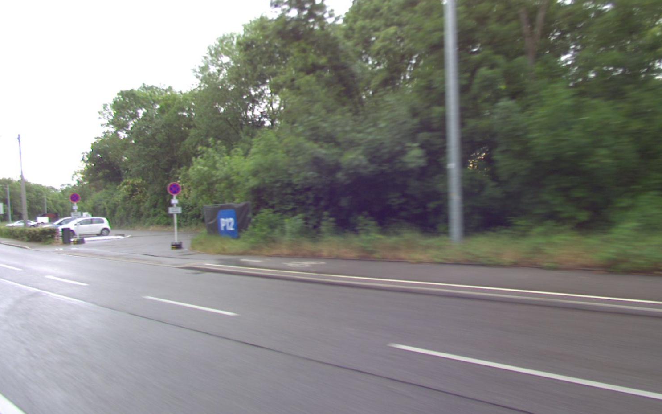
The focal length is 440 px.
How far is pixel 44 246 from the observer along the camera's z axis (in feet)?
98.5

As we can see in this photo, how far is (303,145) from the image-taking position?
14.1 m

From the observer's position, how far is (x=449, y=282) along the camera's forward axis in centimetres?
903

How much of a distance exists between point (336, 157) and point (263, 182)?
5756 mm

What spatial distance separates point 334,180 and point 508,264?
254 inches

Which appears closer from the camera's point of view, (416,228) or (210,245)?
(416,228)

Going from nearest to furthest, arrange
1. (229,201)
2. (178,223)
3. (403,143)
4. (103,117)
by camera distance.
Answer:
(403,143) → (229,201) → (178,223) → (103,117)

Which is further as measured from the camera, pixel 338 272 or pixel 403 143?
pixel 403 143

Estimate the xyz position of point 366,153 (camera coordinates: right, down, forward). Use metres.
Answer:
(1.14, -1.66, 14.20)

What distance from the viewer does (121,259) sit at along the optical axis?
1934 cm

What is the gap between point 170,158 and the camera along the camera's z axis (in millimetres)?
50737

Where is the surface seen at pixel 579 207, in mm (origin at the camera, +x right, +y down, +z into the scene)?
(6512, 21, 11390)

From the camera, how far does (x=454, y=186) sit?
12.1 meters

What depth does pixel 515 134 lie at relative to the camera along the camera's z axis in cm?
1127

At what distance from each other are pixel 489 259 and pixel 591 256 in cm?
219

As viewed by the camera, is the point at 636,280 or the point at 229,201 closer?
the point at 636,280

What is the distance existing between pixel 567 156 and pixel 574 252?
2575 mm

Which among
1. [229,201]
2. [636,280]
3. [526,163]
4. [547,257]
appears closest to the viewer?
[636,280]

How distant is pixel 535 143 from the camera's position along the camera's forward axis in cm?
1126

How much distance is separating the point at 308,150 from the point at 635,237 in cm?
897

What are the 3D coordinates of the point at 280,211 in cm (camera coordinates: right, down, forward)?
(-209, 17, 1865)

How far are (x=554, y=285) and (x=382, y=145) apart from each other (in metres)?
7.36

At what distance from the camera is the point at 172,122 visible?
48.8m
